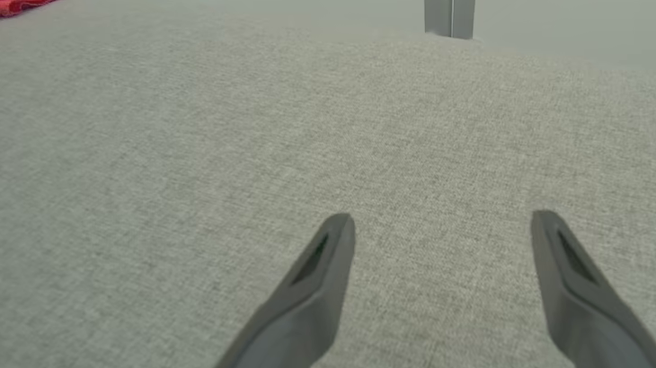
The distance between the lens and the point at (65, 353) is 141 mm.
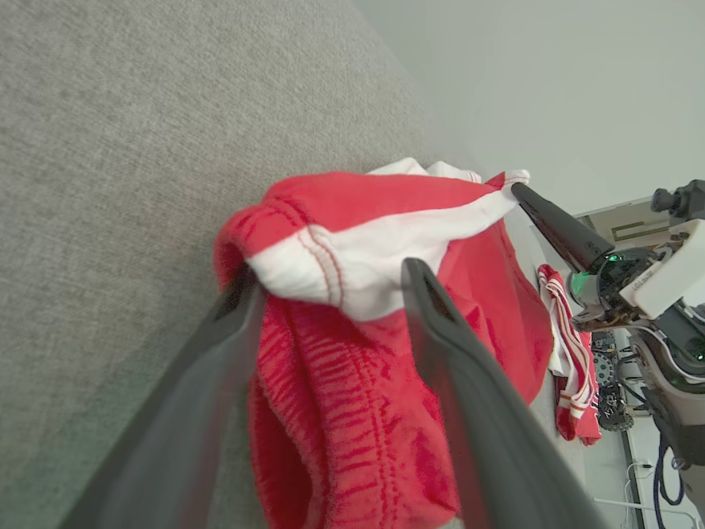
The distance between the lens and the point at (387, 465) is 102 mm.
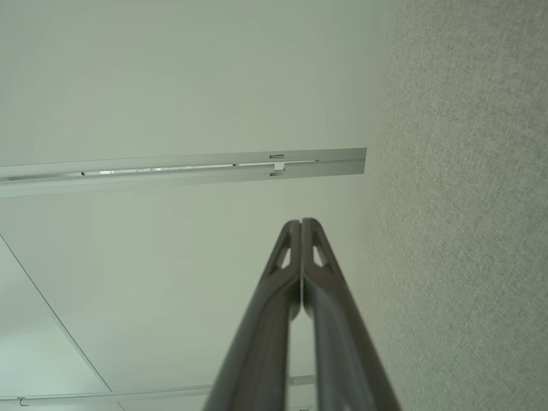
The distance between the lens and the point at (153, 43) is 620 mm.
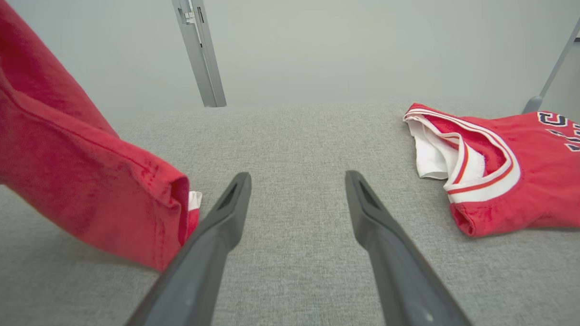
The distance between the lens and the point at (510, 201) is 178 mm.
